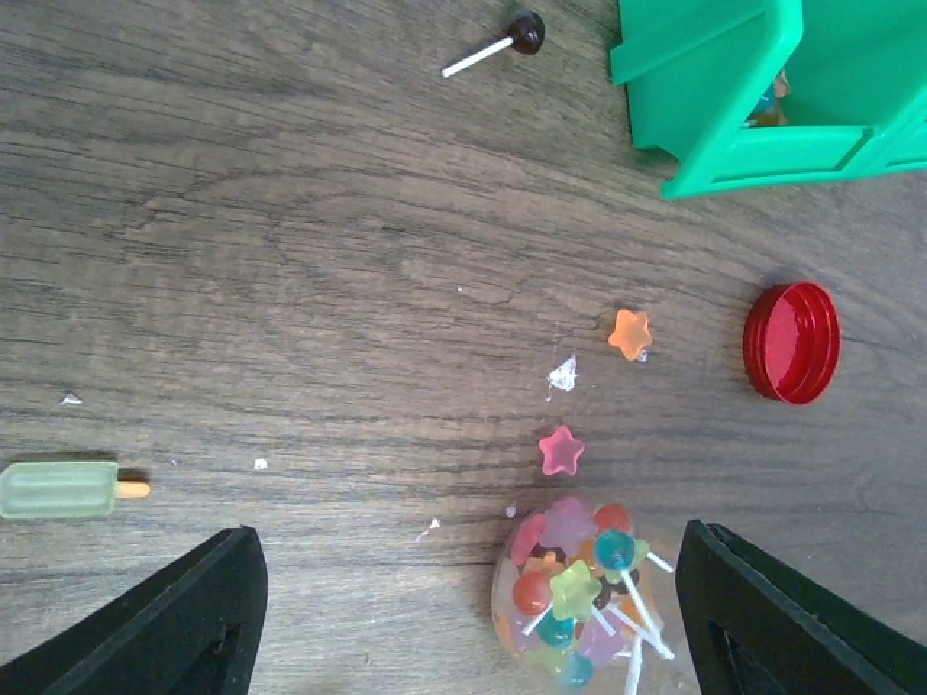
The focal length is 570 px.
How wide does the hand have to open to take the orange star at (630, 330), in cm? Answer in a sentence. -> The span of the orange star at (630, 330) from edge to edge is 1.8 cm.
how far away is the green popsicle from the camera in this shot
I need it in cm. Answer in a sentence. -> The distance between the camera and the green popsicle comes out to 15.5 cm.
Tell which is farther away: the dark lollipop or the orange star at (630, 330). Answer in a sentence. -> Of the dark lollipop and the orange star at (630, 330), the camera is farther from the orange star.
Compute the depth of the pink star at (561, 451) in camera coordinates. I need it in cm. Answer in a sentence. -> In this image, the depth of the pink star at (561, 451) is roughly 23.2 cm.
